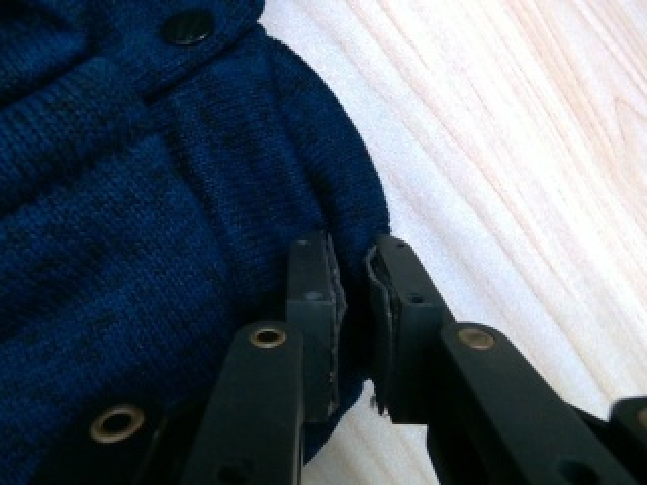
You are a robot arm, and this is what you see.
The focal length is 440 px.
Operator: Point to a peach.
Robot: Peach not visible
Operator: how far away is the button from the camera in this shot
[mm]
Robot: 94 mm
